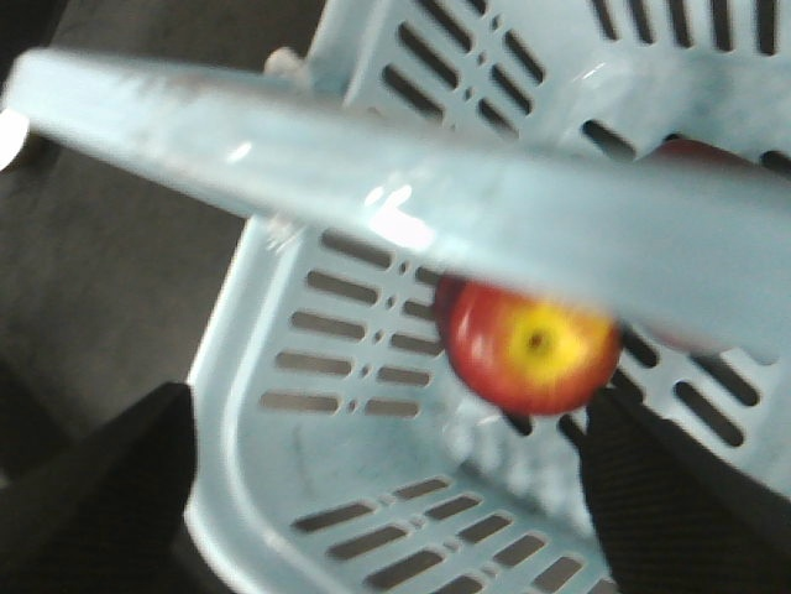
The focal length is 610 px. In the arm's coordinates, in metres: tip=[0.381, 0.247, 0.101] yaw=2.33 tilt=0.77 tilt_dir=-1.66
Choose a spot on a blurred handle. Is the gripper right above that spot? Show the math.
Blurred handle: pixel (408, 185)
Where the gripper would land: (583, 414)
Offset right in the picture ≈ 0.021 m (measured in the arm's xy plane; from this camera angle, the point appears left of the landing spot)
Offset up in the picture ≈ 0.038 m
Picture right, in the arm's axes = (cos(yaw), sin(yaw)) = (cos(2.33), sin(2.33)) = (-0.688, 0.725)
Picture up, in the arm's axes = (-sin(yaw), cos(yaw)) = (-0.725, -0.688)
Move = offset right × picture right + offset up × picture up = 0.021 × (-0.688, 0.725) + 0.038 × (-0.725, -0.688) = (-0.042, -0.011) m
Target = tip + move = (0.381, 0.247) + (-0.042, -0.011) = (0.339, 0.236) m
Length of the move = √((-0.042)² + (-0.011)²) = 0.043 m
Lined up (within 0.02 m)? 0.043 ≥ 0.02, so no
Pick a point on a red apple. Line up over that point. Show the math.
Red apple: pixel (529, 349)
Where the gripper would land: (583, 414)
Offset right in the picture ≈ -0.013 m
Offset up in the picture ≈ 0.024 m
Picture right, in the arm's axes = (cos(yaw), sin(yaw)) = (cos(2.33), sin(2.33)) = (-0.688, 0.725)
Picture up, in the arm's axes = (-sin(yaw), cos(yaw)) = (-0.725, -0.688)
Move = offset right × picture right + offset up × picture up = -0.013 × (-0.688, 0.725) + 0.024 × (-0.725, -0.688) = (-0.008, -0.026) m
Target = tip + move = (0.381, 0.247) + (-0.008, -0.026) = (0.373, 0.221) m
Length of the move = √((-0.008)² + (-0.026)²) = 0.027 m
Lined up before the move (within 0.02 m)? 0.027 ≥ 0.02, so no
